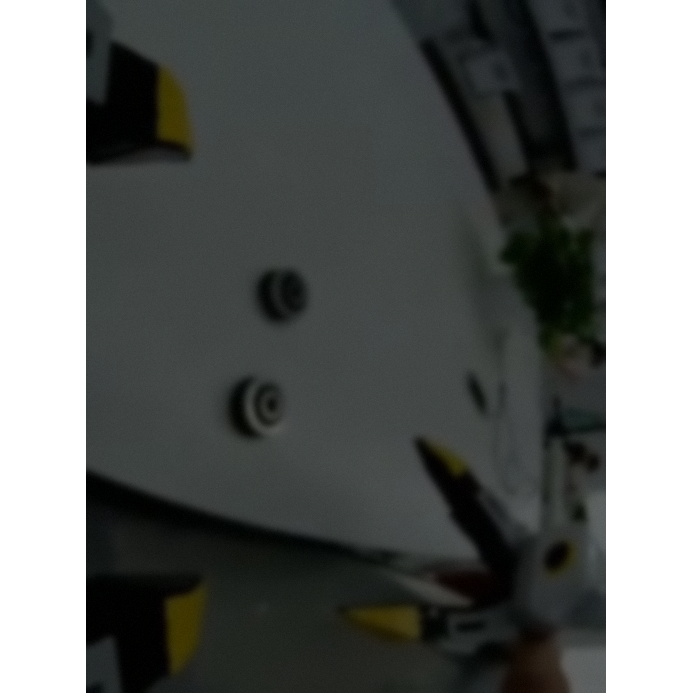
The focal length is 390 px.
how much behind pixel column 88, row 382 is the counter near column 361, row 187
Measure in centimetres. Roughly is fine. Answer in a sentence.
That's about 29 centimeters.
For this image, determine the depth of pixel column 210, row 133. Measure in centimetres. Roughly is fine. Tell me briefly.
Approximately 26 centimeters.
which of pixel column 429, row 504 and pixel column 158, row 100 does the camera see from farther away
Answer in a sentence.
Pixel column 429, row 504 is further away.
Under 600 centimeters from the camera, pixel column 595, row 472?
Yes
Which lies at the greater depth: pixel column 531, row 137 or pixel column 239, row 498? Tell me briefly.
Probably pixel column 531, row 137.
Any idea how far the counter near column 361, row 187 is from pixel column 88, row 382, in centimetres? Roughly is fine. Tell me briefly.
Straight line: 39 centimeters.
